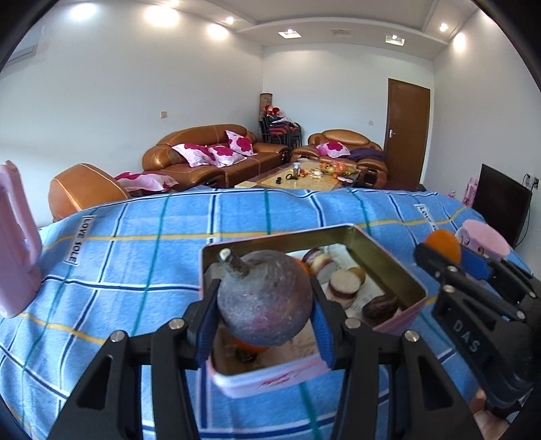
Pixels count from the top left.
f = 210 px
Q1. how far away is the spot at pixel (239, 360) from the camera in this shot
Round it. Answer in a sentence.
A1. From the lens, the spot at pixel (239, 360) is about 15 centimeters away.

Q2. Tell me the distance from the viewpoint to the spot at pixel (301, 57). Round it. Answer in a sentence.
A2. Along the camera's viewing axis, the spot at pixel (301, 57) is 307 centimeters out.

Q3. Distance of the spot at pixel (344, 194) relative to the spot at pixel (401, 217)? Round it. Answer in a sentence.
A3. The straight-line distance between the spot at pixel (401, 217) and the spot at pixel (344, 194) is 11 centimeters.

Q4. What distance is the spot at pixel (273, 133) from the camera at? Round it. Answer in a sentence.
A4. The z-distance from the camera to the spot at pixel (273, 133) is 349 centimeters.

Q5. Can you tell how far the spot at pixel (344, 194) is from the camera? Round it. Answer in a sentence.
A5. Along the camera's viewing axis, the spot at pixel (344, 194) is 32 centimeters out.

Q6. How far is the spot at pixel (243, 112) away from the spot at pixel (273, 133)? Round it. Answer in a sentence.
A6. In the real scene, the spot at pixel (243, 112) and the spot at pixel (273, 133) are separated by 71 centimeters, point to point.

Q7. Between the spot at pixel (239, 360) and the spot at pixel (231, 178), how far is it? Round it. Answer in a sentence.
A7. A straight line from the spot at pixel (231, 178) to the spot at pixel (239, 360) would be 210 centimeters long.

Q8. Work out how far the spot at pixel (231, 178) is from the camera's viewpoint. Round it. Answer in a sentence.
A8. The camera's distance to the spot at pixel (231, 178) comes out to 212 centimeters.

